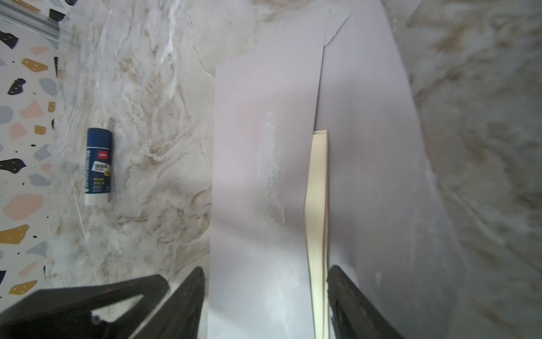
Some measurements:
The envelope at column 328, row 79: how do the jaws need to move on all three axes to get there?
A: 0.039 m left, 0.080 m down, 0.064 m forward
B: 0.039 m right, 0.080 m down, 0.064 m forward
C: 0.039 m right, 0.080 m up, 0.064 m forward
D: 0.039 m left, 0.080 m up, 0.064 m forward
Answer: C
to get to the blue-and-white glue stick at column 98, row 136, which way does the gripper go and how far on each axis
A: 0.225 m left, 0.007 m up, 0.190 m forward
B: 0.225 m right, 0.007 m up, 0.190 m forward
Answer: A
